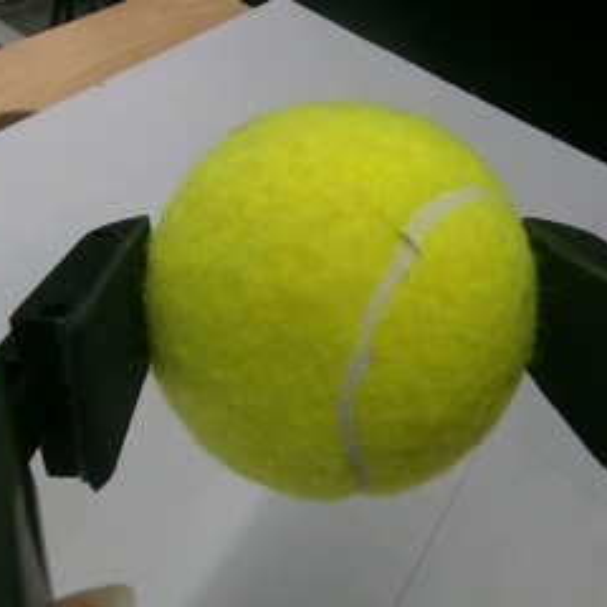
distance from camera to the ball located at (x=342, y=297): 6.3 cm
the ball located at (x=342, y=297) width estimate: 5.5 cm
